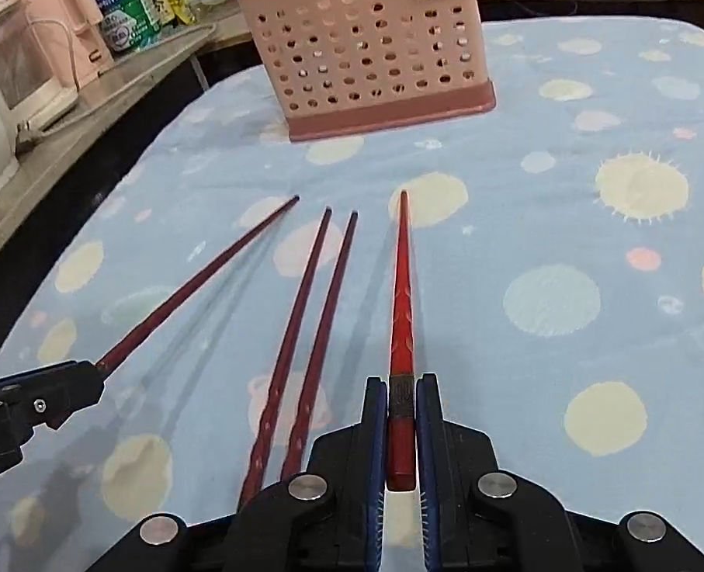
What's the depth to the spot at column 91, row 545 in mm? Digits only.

202

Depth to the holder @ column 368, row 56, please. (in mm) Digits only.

346

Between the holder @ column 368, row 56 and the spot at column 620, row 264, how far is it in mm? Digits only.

245

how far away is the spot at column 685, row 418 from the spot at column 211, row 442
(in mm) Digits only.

221

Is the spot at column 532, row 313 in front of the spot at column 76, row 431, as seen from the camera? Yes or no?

yes

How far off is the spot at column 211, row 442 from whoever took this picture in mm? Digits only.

228

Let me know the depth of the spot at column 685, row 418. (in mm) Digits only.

158

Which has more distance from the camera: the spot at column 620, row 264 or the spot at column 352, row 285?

spot at column 352, row 285

